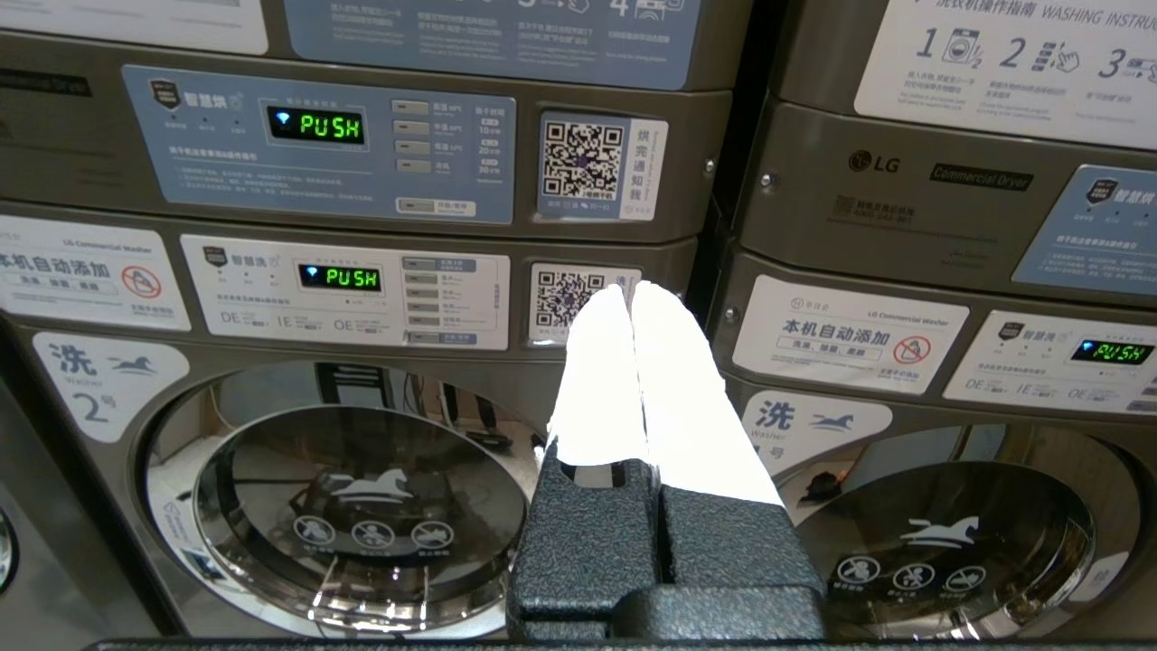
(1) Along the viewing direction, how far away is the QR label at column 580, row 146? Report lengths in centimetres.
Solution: I'd say 47.3 centimetres.
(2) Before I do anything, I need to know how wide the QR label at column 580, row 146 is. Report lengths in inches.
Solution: I'd estimate 2.5 inches.
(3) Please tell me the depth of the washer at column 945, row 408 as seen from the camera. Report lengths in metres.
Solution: I'd estimate 0.599 metres.
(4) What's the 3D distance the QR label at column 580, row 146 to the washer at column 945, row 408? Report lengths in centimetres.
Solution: Looks like 45.5 centimetres.
